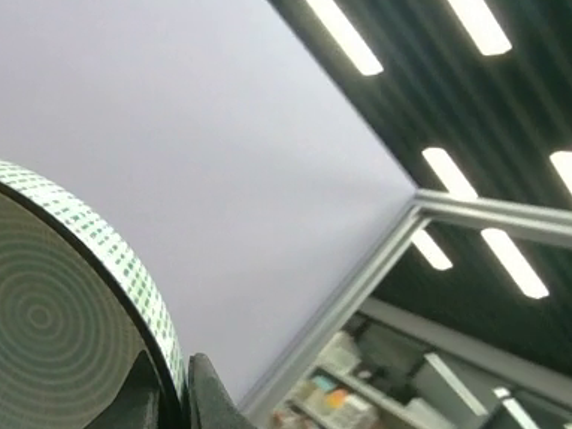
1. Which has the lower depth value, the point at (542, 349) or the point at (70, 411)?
point at (70, 411)
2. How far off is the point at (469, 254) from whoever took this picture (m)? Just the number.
4.06
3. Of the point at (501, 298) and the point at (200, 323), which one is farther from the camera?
point at (501, 298)
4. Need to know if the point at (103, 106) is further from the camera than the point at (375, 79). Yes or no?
No.
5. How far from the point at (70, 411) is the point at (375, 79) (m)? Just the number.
3.05
